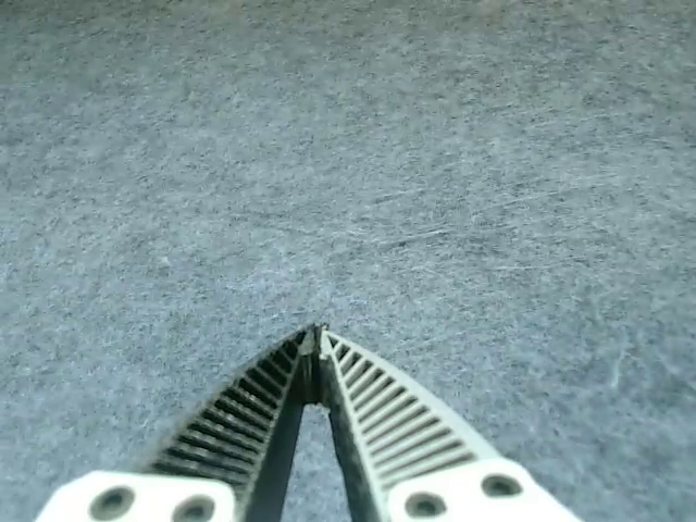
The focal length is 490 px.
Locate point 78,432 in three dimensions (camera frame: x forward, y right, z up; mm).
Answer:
(195, -107, -68)

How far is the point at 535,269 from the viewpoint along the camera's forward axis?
192mm

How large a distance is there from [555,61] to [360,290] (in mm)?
158

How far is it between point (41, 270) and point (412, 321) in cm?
18.7

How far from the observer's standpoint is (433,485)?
0.075 m

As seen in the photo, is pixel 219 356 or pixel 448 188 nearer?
pixel 219 356

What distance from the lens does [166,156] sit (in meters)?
0.271

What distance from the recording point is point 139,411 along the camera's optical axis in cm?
19.4

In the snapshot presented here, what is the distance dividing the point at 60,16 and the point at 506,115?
35.6cm

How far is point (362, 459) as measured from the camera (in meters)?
0.087

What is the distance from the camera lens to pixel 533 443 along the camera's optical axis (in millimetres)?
160

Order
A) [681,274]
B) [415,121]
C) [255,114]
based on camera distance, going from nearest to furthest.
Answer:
1. [681,274]
2. [415,121]
3. [255,114]

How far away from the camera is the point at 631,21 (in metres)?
0.252

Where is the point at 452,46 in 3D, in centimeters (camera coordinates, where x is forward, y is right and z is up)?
(27.0, 5.7, 11.8)

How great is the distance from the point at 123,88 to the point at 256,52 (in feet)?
0.290

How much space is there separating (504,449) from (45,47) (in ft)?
1.330

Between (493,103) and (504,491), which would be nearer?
(504,491)

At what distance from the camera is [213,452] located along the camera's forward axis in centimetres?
8.6

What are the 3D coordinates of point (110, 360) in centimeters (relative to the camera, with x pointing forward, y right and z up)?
(21.0, -10.1, -4.2)

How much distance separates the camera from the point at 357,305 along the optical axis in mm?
199

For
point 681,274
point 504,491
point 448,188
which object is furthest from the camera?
point 448,188

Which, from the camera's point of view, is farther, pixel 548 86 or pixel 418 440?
pixel 548 86

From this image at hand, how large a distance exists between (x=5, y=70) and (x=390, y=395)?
0.400 meters
